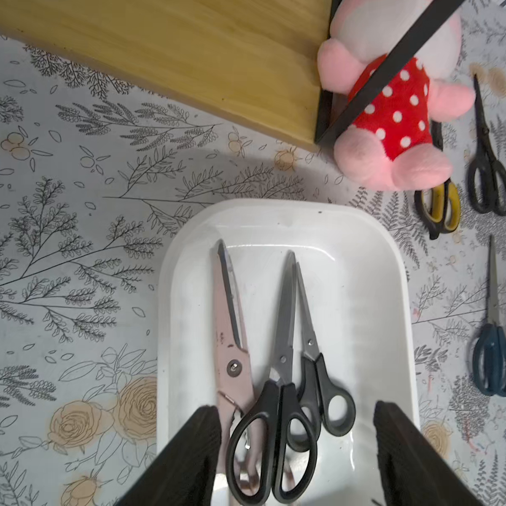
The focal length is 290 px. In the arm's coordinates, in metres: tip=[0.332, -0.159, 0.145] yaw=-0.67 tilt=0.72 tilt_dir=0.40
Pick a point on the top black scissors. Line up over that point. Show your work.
Top black scissors: at (285, 341)
Spot straight below the gripper: (227, 352)
Gap right in the image ~ 0.047 m
Gap up in the image ~ 0.004 m
Image right, in the arm's axes = (cos(yaw), sin(yaw)) = (cos(-0.67), sin(-0.67)) = (0.784, -0.621)
Image up, in the arm's axes = (-sin(yaw), cos(yaw)) = (0.621, 0.784)
Move = gap right * image right + gap up * image up = 0.047 * (0.784, -0.621) + 0.004 * (0.621, 0.784) = (0.039, -0.026) m
Target = tip + move = (0.332, -0.159) + (0.039, -0.026) = (0.371, -0.185) m
Length of the move = sqrt(0.039**2 + (-0.026)**2) = 0.047 m
Lined up to begin with (within 0.02 m)? 0.047 >= 0.02, so no
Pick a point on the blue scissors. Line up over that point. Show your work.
Blue scissors: at (493, 363)
Spot straight below the gripper: (227, 352)
Gap right in the image ~ 0.297 m
Gap up in the image ~ -0.032 m
Image right, in the arm's axes = (cos(yaw), sin(yaw)) = (cos(-0.67), sin(-0.67)) = (0.784, -0.621)
Image up, in the arm's axes = (-sin(yaw), cos(yaw)) = (0.621, 0.784)
Move = gap right * image right + gap up * image up = 0.297 * (0.784, -0.621) + (-0.032) * (0.621, 0.784) = (0.213, -0.210) m
Target = tip + move = (0.332, -0.159) + (0.213, -0.210) = (0.545, -0.369) m
Length of the move = sqrt(0.213**2 + (-0.210)**2) = 0.299 m
Lined up to begin with (within 0.02 m)? 0.299 >= 0.02, so no
